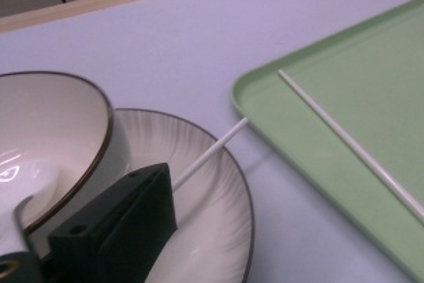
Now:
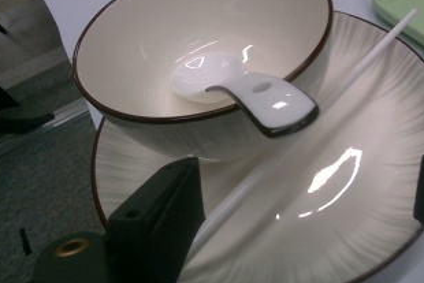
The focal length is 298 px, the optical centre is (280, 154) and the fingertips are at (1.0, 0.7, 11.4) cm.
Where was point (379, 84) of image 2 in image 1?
[212, 191]
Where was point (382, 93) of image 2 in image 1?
[212, 202]
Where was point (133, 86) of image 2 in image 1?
out of view
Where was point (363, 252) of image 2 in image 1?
out of view
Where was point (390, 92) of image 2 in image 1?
[219, 201]
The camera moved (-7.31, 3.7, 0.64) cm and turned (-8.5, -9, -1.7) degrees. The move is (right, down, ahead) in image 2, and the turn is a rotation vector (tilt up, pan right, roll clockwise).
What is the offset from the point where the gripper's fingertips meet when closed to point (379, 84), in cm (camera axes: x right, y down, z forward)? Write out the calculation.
Same point in image 1: (212, 191)
Lens distortion: small
Without the rotation = (212, 191) rotated by (8.5, 9, 1.7) degrees = (260, 145)
Disparity in x = 260 - 379 = -119 px
Pixels from centre = 260 - 280 = -20 px
Depth = (focal length * move right - pixels from centre * move ahead) / disparity = (298 * (-7.31) - (-20) * 0.64) / (-119) = (-2178.38 - (-12.8)) / (-119) = -2165.58 / (-119) = 18.2 cm
Right of the camera = (x - centre x) * depth / focal length = (379 - 280) * 18.2 / 298 = 6.0 cm
Down from the camera = (y - centre y) * depth / focal length = (84 - 154) * 18.2 / 298 = -4.3 cm
Offset = (right, down, depth) - fingertips = (6.0, -4.3, 18.2) - (1.0, 0.7, 11.4) = (5.0, -5.0, 6.8) cm
If I closed now, would that point be between the fingertips? no
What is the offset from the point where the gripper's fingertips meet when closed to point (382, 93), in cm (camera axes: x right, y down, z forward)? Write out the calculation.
Same point in image 1: (212, 202)
Lens distortion: small
Without the rotation = (212, 202) rotated by (8.5, 9, 1.7) degrees = (260, 155)
Disparity in x = 260 - 382 = -122 px
Pixels from centre = 260 - 280 = -20 px
Depth = (focal length * move right - pixels from centre * move ahead) / disparity = (298 * (-7.31) - (-20) * 0.64) / (-122) = (-2178.38 - (-12.8)) / (-122) = -2165.58 / (-122) = 17.8 cm
Right of the camera = (x - centre x) * depth / focal length = (382 - 280) * 17.8 / 298 = 6.1 cm
Down from the camera = (y - centre y) * depth / focal length = (93 - 154) * 17.8 / 298 = -3.6 cm
Offset = (right, down, depth) - fingertips = (6.1, -3.6, 17.8) - (1.0, 0.7, 11.4) = (5.1, -4.3, 6.4) cm
If I closed now, would that point be between the fingertips? no
